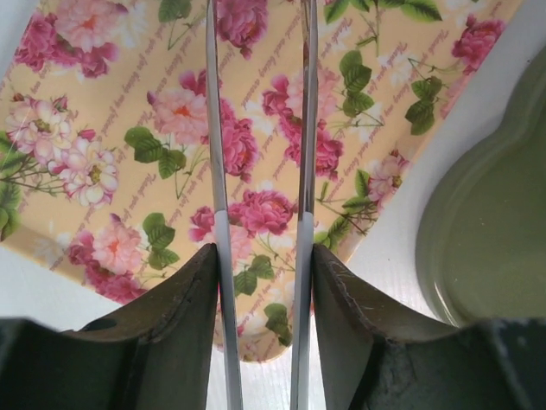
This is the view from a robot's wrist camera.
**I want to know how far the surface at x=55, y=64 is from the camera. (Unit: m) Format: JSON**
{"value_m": 0.200}

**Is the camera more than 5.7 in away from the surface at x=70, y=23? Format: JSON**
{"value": true}

